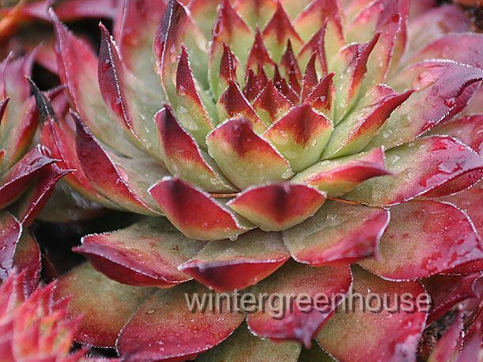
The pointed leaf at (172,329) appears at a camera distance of twenty-one centimetres.
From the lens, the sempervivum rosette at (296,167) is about twenty-three centimetres away.
